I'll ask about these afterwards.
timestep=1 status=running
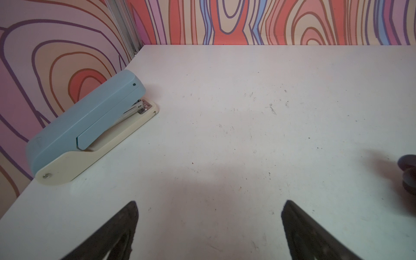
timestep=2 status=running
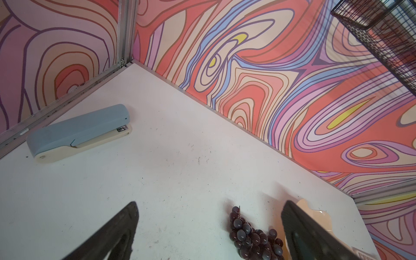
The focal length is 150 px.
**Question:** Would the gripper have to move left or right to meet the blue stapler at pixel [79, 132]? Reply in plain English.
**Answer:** Left, as far as I can tell.

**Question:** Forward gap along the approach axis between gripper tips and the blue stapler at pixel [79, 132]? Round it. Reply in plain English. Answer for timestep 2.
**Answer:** 15 centimetres or so.

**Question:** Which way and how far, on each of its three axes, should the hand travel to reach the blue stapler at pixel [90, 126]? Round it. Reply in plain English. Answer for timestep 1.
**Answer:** That's 14 centimetres left, 1 centimetre up and 9 centimetres forward.

